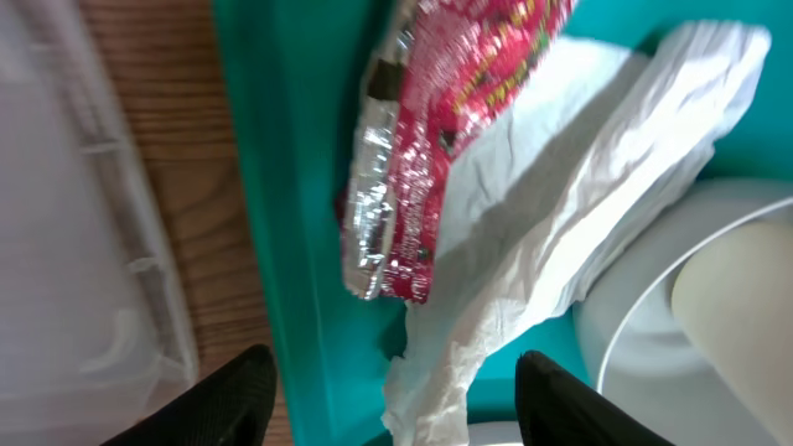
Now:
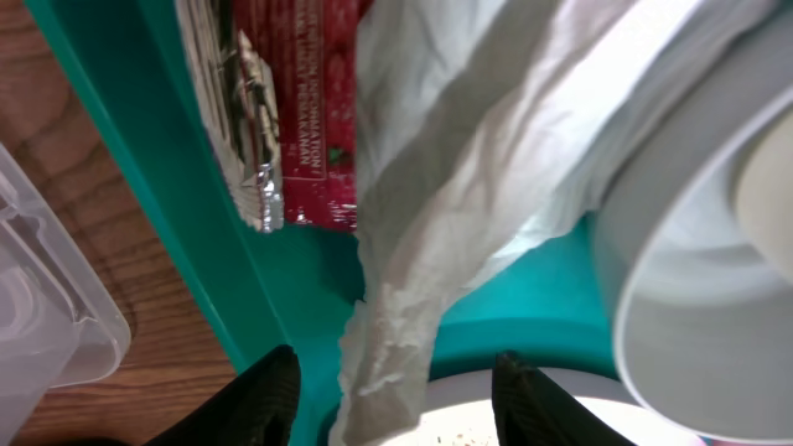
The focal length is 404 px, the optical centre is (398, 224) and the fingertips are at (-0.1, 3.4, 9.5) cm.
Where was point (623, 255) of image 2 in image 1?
[603, 331]
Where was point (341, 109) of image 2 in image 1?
[432, 225]
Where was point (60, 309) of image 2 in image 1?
[150, 345]
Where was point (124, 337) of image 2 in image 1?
[193, 375]
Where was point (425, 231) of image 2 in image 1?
[484, 307]
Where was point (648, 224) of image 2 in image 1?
[623, 310]
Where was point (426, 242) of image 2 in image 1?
[484, 315]
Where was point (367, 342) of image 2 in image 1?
[431, 383]
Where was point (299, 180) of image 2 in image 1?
[396, 266]
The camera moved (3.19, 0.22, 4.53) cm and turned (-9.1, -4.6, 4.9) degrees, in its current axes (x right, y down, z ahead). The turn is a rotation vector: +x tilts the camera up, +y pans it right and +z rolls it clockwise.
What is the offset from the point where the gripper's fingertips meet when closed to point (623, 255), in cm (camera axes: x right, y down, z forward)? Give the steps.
Same point in image 1: (603, 331)
Lens distortion: small
With the camera's turn undone = (603, 331) rotated by (9.1, 4.6, -4.9) degrees = (646, 248)
Parallax in x = 646 - 623 = 23 px
Pixels from centre = 646 - 398 = 248 px
Depth = (focal length * move right - pixels from centre * move ahead) / parallax = (404 * 3.19 - 248 * 4.53) / 23 = (1288.76 - 1123.44) / 23 = 165.32 / 23 = 7.2 cm
Right of the camera = (x - centre x) * depth / focal length = (623 - 398) * 7.2 / 404 = 4.0 cm
Down from the camera = (y - centre y) * depth / focal length = (255 - 224) * 7.2 / 404 = 0.6 cm
From the fingertips = (right, down, depth) - fingertips = (4.0, 0.6, 7.2) - (-0.1, 3.4, 9.5) = (4.1, -2.8, -2.3) cm
Would the fingertips close on that exact spot? no
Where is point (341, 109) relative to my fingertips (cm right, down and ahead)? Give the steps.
Same point in image 1: (432, 225)
Lens distortion: small
With the camera's turn undone = (432, 225) rotated by (9.1, 4.6, -4.9) degrees = (463, 156)
Parallax in x = 463 - 341 = 122 px
Pixels from centre = 463 - 398 = 65 px
Depth = (focal length * move right - pixels from centre * move ahead) / parallax = (404 * 3.19 - 65 * 4.53) / 122 = (1288.76 - 294.45) / 122 = 994.31 / 122 = 8.2 cm
Right of the camera = (x - centre x) * depth / focal length = (341 - 398) * 8.2 / 404 = -1.2 cm
Down from the camera = (y - centre y) * depth / focal length = (109 - 224) * 8.2 / 404 = -2.3 cm
From the fingertips = (right, down, depth) - fingertips = (-1.2, -2.3, 8.2) - (-0.1, 3.4, 9.5) = (-1.1, -5.7, -1.3) cm
Would the fingertips close on that exact spot? no
